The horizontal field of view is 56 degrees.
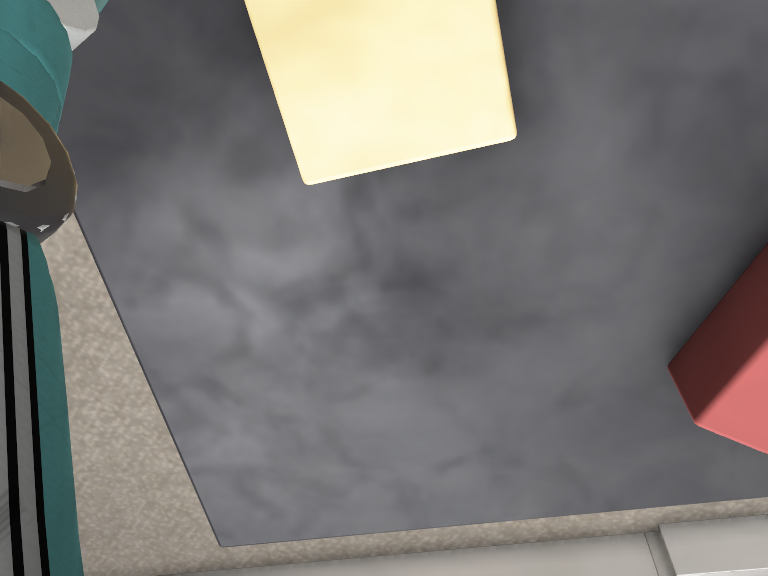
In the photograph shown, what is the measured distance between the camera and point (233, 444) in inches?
10.42

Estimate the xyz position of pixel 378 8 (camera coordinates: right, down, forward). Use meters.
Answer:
(-0.001, -0.068, 0.174)

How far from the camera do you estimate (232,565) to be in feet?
3.727

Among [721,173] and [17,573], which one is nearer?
[17,573]

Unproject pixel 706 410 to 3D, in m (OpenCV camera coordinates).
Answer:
(0.095, 0.036, 0.210)

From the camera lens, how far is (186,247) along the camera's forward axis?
0.224 m

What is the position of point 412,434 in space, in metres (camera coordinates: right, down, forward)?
(0.010, 0.053, 0.258)

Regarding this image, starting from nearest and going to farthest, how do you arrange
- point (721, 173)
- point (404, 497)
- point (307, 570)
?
point (721, 173), point (404, 497), point (307, 570)

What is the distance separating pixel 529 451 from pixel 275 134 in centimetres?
14.4

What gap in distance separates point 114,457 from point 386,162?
961 millimetres

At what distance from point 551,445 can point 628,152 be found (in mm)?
111

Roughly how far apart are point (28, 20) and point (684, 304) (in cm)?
20.3

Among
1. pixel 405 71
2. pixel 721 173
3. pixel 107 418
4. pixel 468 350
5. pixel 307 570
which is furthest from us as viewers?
pixel 307 570

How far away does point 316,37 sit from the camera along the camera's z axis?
178mm

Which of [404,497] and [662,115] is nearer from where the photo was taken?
[662,115]

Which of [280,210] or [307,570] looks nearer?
[280,210]

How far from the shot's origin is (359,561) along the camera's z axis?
43.49 inches

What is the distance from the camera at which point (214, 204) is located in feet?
0.708

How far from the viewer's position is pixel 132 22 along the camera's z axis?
19.0cm

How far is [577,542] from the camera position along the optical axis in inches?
41.78

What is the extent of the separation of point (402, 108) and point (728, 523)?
1.043 meters

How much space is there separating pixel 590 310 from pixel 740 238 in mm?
48

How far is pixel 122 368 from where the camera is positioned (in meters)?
0.946
